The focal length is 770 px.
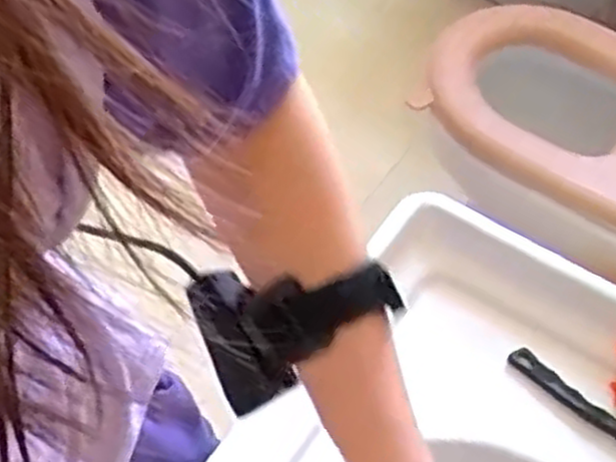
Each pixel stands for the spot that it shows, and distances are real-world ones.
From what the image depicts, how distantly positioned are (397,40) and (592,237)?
42.0 cm

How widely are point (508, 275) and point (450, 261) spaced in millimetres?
47

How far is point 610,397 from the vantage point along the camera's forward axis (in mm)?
539

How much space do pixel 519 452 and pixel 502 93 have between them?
92.0 cm

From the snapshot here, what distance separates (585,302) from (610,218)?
0.517 metres

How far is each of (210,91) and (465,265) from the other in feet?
1.167

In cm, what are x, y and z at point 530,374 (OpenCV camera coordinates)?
(16.6, 10.7, 55.9)

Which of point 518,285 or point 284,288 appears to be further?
point 518,285

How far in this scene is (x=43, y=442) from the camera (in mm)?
375

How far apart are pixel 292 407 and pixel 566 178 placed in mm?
700

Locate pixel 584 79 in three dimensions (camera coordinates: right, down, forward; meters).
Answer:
(0.447, -0.246, 1.209)

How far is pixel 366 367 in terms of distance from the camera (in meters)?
0.327

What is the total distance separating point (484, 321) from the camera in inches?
23.13

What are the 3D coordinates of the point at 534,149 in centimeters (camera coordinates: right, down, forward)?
(32.3, -11.7, 107.5)

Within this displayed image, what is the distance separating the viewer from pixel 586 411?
1.764 ft

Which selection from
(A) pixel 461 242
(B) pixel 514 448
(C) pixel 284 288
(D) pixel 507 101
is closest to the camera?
(C) pixel 284 288

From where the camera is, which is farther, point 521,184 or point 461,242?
point 521,184

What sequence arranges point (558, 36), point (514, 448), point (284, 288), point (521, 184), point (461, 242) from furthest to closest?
point (558, 36), point (521, 184), point (461, 242), point (514, 448), point (284, 288)

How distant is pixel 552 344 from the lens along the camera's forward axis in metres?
0.568

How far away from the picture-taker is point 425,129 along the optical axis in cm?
116.7

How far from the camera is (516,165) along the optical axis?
1089mm

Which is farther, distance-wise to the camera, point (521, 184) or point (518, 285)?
point (521, 184)

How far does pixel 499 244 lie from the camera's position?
588 mm
